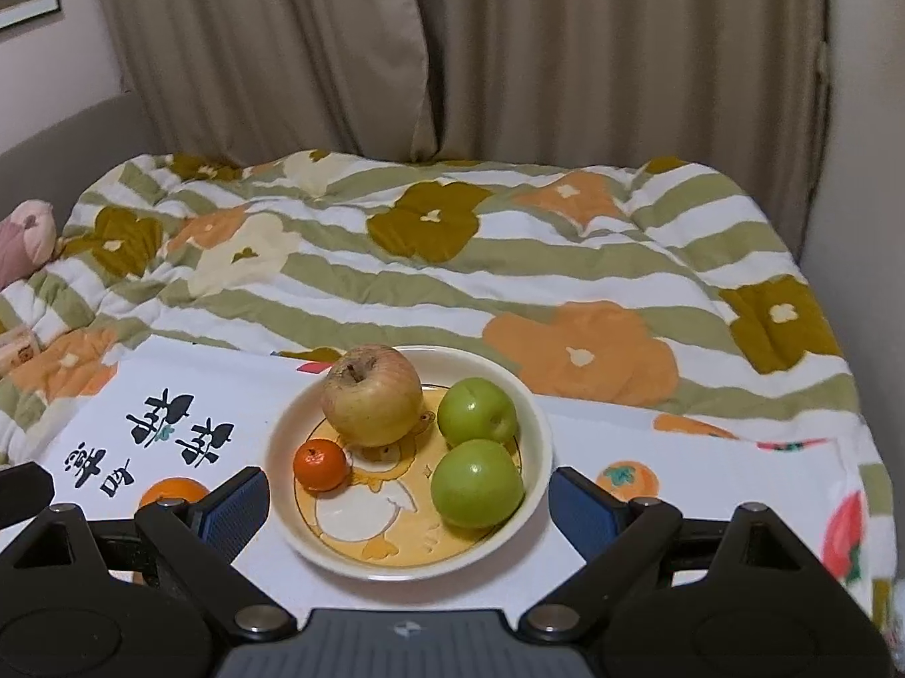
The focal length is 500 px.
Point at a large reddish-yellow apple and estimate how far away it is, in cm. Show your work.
Location: (372, 395)
Edges: (344, 354), (401, 439)
Span in pixels = √((401 - 344)² + (439 - 354)²) = 102 px
Physical span ≈ 7.3 cm
Distance from the camera = focal length · physical span / span in pixels = 500 · 7.3 / 102 = 35.8 cm
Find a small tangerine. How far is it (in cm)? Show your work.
Location: (320, 465)
Edges: (312, 437), (328, 492)
Span in pixels = √((328 - 312)² + (492 - 437)²) = 57 px
Physical span ≈ 4.0 cm
Distance from the camera = focal length · physical span / span in pixels = 500 · 4.0 / 57 = 35.1 cm
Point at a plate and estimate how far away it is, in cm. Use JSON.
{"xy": [538, 413], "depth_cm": 33.5}
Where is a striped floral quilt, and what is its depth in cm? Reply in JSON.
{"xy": [465, 247], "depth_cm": 88.4}
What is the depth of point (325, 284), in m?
0.90
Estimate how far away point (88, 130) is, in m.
1.26
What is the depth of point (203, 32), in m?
1.24
